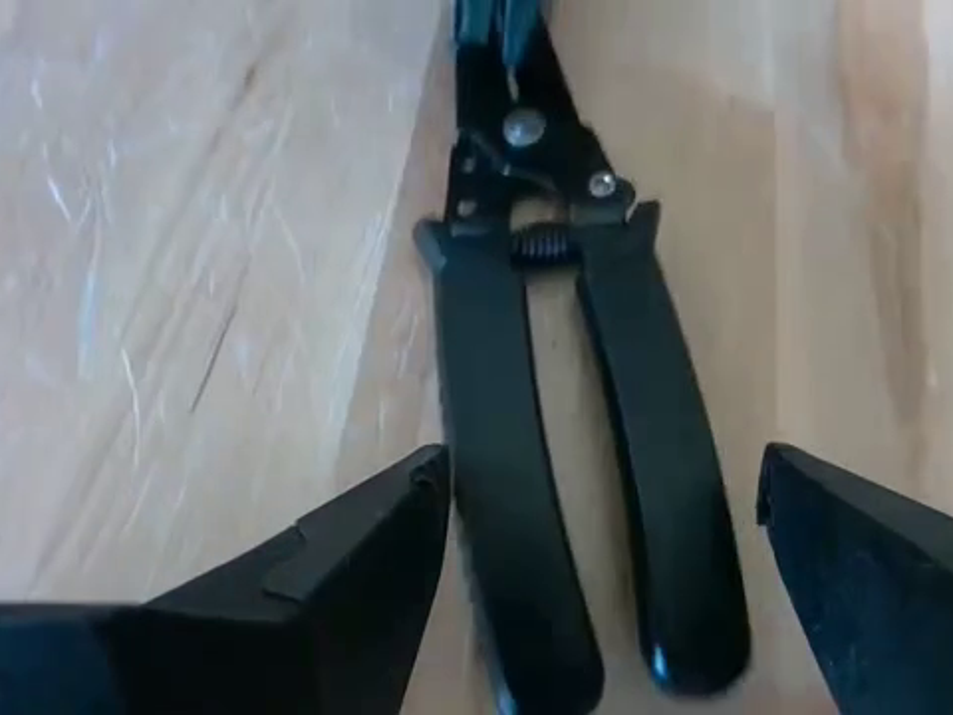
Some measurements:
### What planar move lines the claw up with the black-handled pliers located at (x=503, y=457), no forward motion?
0.8 in to the left, 0.0 in up.

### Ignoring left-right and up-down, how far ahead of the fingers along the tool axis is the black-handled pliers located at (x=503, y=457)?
Approx. 0.2 in.

